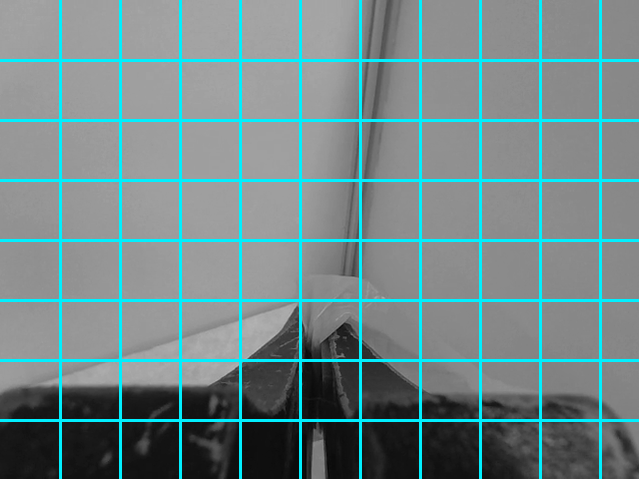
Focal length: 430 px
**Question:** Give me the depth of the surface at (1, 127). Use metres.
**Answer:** Around 0.489 m.

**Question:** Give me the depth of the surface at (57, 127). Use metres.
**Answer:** Around 0.513 m.

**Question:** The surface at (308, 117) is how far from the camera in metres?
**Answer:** Around 0.645 m.

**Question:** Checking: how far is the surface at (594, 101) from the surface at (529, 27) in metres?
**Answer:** Around 0.099 m.

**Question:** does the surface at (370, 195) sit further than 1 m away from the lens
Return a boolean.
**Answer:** False

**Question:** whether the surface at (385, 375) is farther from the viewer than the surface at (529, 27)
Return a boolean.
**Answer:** False

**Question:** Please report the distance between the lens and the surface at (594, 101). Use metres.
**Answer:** Around 0.360 m.

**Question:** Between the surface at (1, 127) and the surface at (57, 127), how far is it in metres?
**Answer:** Around 0.054 m.

